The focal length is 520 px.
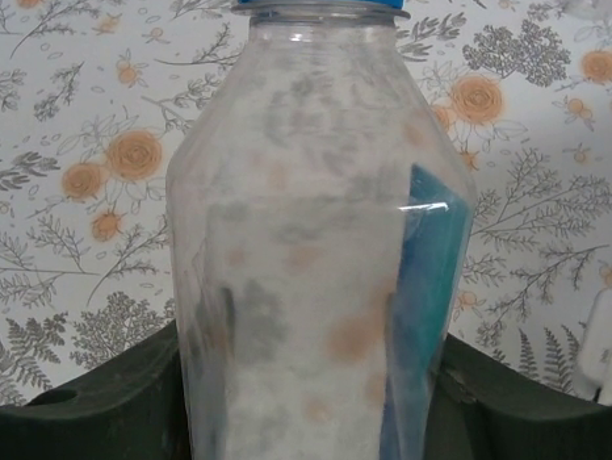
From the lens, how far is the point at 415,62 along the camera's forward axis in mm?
403

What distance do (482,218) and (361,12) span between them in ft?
1.030

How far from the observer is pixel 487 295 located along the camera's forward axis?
0.359 meters

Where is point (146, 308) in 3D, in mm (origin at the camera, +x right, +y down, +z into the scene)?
(-109, 53, 349)

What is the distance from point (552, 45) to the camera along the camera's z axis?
411 mm

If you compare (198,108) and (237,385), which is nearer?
(237,385)

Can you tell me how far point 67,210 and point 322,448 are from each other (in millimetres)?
332

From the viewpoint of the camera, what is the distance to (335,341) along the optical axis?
0.080m

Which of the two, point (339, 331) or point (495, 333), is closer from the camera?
point (339, 331)

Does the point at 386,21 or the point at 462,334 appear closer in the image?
the point at 386,21

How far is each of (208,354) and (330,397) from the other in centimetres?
2.1

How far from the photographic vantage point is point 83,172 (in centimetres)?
37.2

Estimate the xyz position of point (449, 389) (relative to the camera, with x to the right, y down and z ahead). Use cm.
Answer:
(2.3, 2.5, 8.1)

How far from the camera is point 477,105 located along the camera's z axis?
39.6 cm

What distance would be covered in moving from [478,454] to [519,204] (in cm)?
34.4

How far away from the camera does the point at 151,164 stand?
0.375 metres

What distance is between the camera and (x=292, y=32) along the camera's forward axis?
8.3 centimetres
